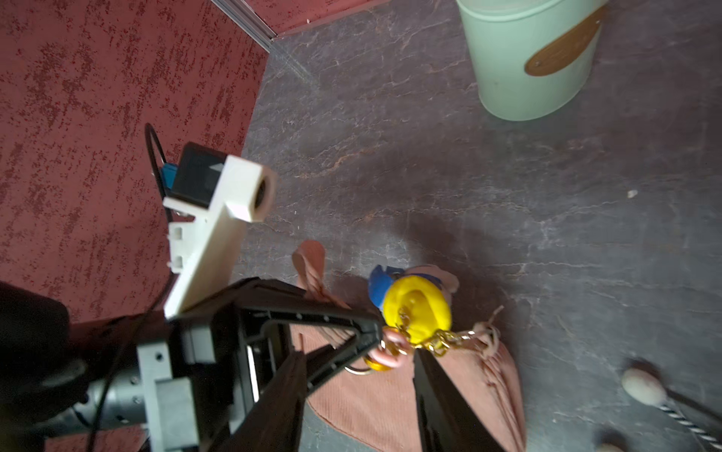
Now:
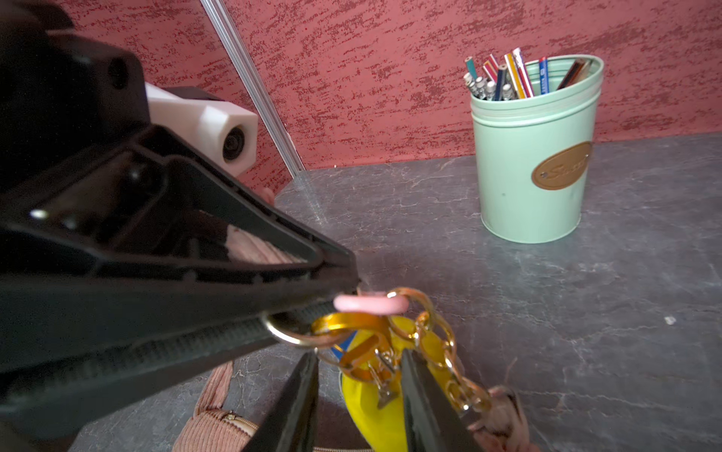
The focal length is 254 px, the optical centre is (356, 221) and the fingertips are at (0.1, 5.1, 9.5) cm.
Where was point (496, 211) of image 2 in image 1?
[490, 97]
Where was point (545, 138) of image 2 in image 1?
[538, 28]
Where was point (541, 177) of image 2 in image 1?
[535, 67]
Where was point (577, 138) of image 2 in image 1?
[580, 14]
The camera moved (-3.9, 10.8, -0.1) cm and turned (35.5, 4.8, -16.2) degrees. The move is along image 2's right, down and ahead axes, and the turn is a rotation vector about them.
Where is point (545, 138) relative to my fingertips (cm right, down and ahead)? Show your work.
In image 1: (538, 28)
Lens distortion: small
With the camera's turn undone = (538, 28) rotated by (-35.5, -4.8, 16.2) degrees = (499, 257)
Shift in y = 257 - 138 = 119 px
Pixels from centre = 257 - 221 = 36 px
Depth = (focal length × move down - pixels from centre × move ahead) / shift = (254 × 10.8 - 36 × (-0.1)) / 119 = (2743.2 - (-3.6)) / 119 = 2746.8 / 119 = 23.1 cm
Right of the camera ≈ 17.3 cm
Down from the camera ≈ -7.0 cm
Offset = (right, down, depth) - fingertips = (17.3, -7.0, 23.1) - (0.1, 5.1, 9.5) = (17.2, -12.1, 13.6) cm
Between the fingers? no
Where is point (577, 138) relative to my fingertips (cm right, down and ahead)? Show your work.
In image 1: (580, 14)
Lens distortion: small
With the camera's turn undone = (580, 14) rotated by (-35.5, -4.8, 16.2) degrees = (530, 257)
Shift in y = 257 - 138 = 119 px
Pixels from centre = 257 - 221 = 36 px
Depth = (focal length × move down - pixels from centre × move ahead) / shift = (254 × 10.8 - 36 × (-0.1)) / 119 = (2743.2 - (-3.6)) / 119 = 2746.8 / 119 = 23.1 cm
Right of the camera ≈ 20.3 cm
Down from the camera ≈ -7.0 cm
Offset = (right, down, depth) - fingertips = (20.3, -7.0, 23.1) - (0.1, 5.1, 9.5) = (20.2, -12.1, 13.6) cm
Between the fingers? no
